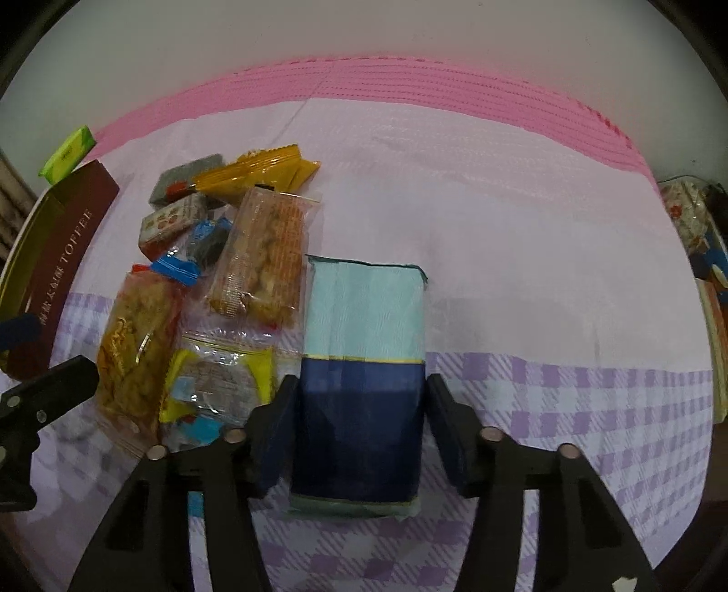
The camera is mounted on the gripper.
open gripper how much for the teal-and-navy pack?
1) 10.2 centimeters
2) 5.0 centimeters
2) 5.0 centimeters
